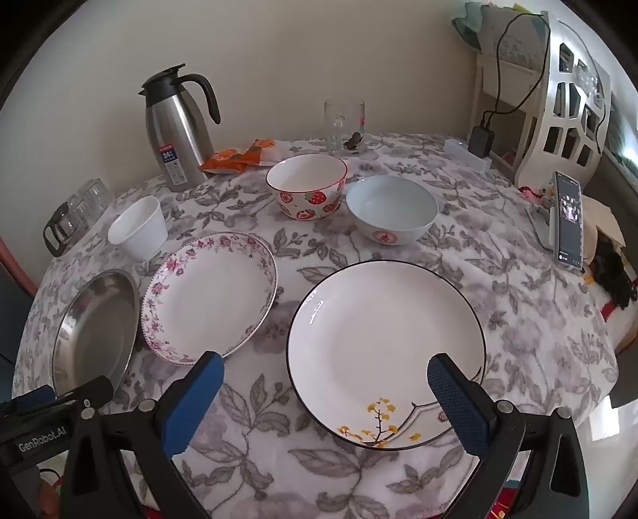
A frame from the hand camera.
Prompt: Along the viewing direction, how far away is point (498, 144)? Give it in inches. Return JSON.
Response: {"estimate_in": 21.3}

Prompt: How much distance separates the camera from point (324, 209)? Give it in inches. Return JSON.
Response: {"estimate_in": 12.6}

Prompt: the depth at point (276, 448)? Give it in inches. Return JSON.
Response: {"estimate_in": 6.9}

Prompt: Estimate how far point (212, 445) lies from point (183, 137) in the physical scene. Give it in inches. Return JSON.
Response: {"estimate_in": 19.8}

